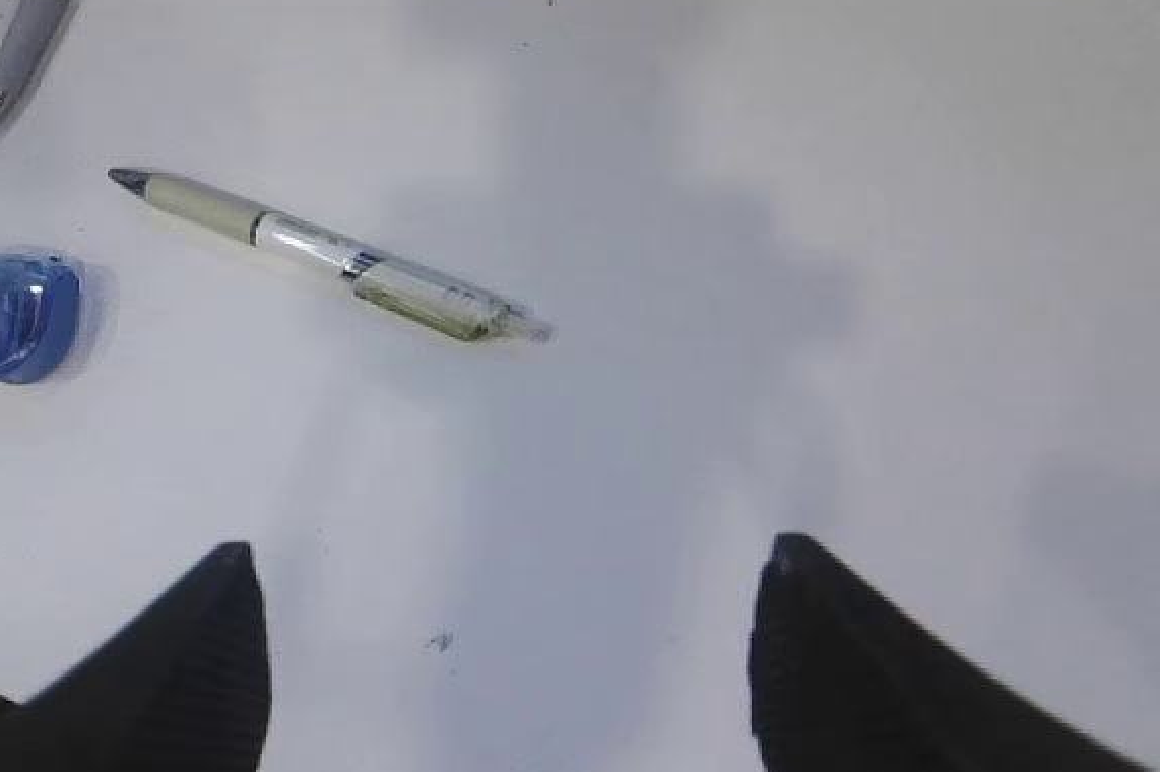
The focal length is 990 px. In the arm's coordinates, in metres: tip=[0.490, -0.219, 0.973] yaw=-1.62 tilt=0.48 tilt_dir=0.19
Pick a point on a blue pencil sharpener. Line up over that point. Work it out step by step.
Blue pencil sharpener: pixel (11, 313)
Going straight down, the gripper lands at: (567, 465)
Offset right in the picture ≈ -0.173 m
Offset up in the picture ≈ 0.049 m
Picture right, in the arm's axes = (cos(yaw), sin(yaw)) = (cos(-1.62), sin(-1.62)) = (-0.049, -0.999)
Picture up, in the arm's axes = (-sin(yaw), cos(yaw)) = (0.999, -0.049)
Move = offset right × picture right + offset up × picture up = -0.173 × (-0.049, -0.999) + 0.049 × (0.999, -0.049) = (0.057, 0.170) m
Goal = tip + move = (0.490, -0.219) + (0.057, 0.170) = (0.547, -0.049) m
Length of the move = √(0.057² + 0.170²) = 0.179 m
Lined up to begin with (within 0.02 m)? 0.179 ≥ 0.02, so no
